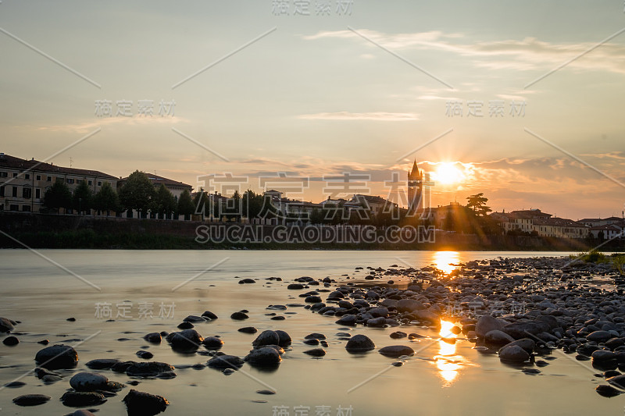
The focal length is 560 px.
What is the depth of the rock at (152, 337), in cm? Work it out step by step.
Edge pixels: (143, 338), (161, 338)
Physical span ≈ 35.0 cm
Span in pixels = 161 - 143 = 18 px
Depth = focal length · physical span / span in pixels = 560 · 35.0 / 18 = 1088.9 cm
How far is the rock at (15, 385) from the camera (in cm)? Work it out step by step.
Edge pixels: (3, 385), (26, 384)
Physical span ≈ 29.5 cm
Span in pixels = √((26 - 3)² + (385 - 384)²) = 23 px
Depth = focal length · physical span / span in pixels = 560 · 29.5 / 23 = 718.3 cm
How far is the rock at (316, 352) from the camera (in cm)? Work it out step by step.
Edge pixels: (303, 352), (326, 352)
Physical span ≈ 38.1 cm
Span in pixels = 326 - 303 = 23 px
Depth = focal length · physical span / span in pixels = 560 · 38.1 / 23 = 927.7 cm
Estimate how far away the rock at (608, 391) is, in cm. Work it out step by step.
Edge pixels: (594, 390), (623, 392)
Physical span ≈ 37.9 cm
Span in pixels = √((623 - 594)² + (392 - 390)²) = 29 px
Depth = focal length · physical span / span in pixels = 560 · 37.9 / 29 = 731.9 cm
